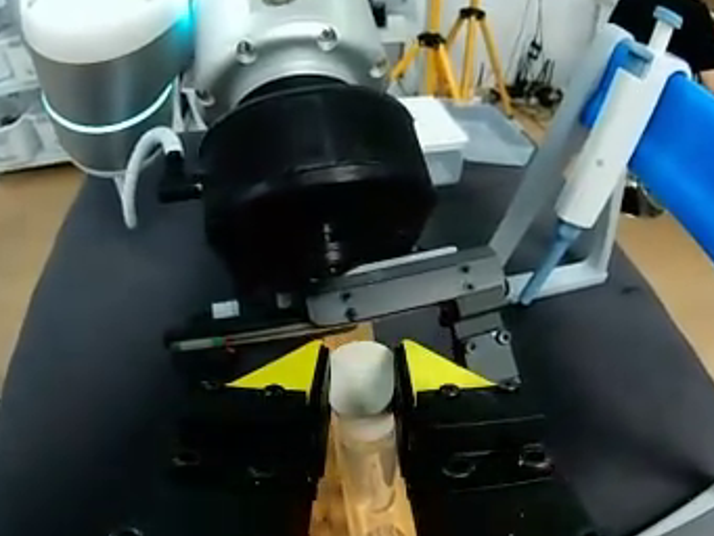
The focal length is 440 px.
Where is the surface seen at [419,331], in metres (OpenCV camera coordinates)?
(0.057, 0.060, 0.404)

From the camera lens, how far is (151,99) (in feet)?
0.793

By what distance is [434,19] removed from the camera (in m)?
1.531

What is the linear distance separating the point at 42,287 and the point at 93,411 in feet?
0.621

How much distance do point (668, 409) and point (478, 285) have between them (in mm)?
315

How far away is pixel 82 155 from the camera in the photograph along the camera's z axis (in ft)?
0.862

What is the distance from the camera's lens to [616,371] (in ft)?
1.166

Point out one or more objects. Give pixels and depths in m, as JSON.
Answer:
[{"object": "pipette", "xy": [608, 114], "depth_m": 0.210}]

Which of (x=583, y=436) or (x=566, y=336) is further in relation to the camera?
(x=566, y=336)

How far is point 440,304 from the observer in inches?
6.61

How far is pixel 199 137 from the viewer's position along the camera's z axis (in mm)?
642

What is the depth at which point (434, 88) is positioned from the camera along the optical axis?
1.805 meters

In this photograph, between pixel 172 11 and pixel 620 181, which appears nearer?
pixel 172 11

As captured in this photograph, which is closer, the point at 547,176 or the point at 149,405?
the point at 547,176

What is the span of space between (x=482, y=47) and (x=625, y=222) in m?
1.289

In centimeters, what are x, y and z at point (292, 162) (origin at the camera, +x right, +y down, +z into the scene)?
(-1.5, -2.4, 9.9)

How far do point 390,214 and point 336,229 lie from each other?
1.5 cm

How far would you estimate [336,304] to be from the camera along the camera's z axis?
156mm
